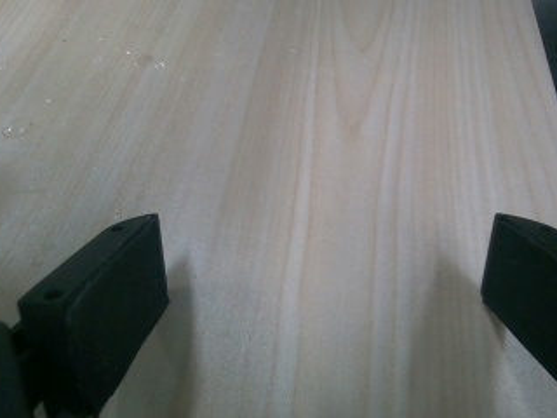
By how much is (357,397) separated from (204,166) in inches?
3.07

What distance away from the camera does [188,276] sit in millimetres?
103

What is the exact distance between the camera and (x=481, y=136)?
0.12 metres

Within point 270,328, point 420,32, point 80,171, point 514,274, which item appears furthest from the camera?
point 420,32

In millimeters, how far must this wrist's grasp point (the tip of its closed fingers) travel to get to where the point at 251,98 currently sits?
55

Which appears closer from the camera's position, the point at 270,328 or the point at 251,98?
the point at 270,328

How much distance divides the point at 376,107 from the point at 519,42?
0.228 ft

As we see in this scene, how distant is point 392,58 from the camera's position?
0.14m

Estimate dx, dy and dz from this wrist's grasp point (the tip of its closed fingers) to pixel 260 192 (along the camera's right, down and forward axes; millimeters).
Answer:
(-18, -13, 2)

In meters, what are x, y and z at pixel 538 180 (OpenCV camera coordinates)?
(0.082, -0.009, 0.116)

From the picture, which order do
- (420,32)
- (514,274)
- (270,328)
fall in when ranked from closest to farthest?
(514,274), (270,328), (420,32)

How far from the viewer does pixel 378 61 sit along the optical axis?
14.1cm

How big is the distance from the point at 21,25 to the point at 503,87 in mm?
188

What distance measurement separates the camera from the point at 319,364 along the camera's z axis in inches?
3.60

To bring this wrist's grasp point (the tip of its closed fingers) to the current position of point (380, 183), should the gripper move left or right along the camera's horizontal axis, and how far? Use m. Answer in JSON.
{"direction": "right", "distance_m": 0.019}

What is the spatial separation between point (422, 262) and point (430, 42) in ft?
0.30

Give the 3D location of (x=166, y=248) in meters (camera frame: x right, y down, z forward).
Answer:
(-0.031, 0.011, 0.107)

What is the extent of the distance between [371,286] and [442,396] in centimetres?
3.0

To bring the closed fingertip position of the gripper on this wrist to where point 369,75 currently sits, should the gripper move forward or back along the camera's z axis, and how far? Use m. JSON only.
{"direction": "forward", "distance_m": 0.025}

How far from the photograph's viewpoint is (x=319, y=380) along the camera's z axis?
9.0 centimetres

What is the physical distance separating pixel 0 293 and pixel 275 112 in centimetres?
9.6

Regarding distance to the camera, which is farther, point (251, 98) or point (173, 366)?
point (251, 98)

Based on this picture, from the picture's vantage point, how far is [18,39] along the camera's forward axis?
149 millimetres

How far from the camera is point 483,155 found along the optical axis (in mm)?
120

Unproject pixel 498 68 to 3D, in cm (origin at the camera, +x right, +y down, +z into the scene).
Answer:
(8.3, -5.3, 13.9)

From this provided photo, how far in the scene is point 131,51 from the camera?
0.14m

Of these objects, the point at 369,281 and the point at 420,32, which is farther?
the point at 420,32
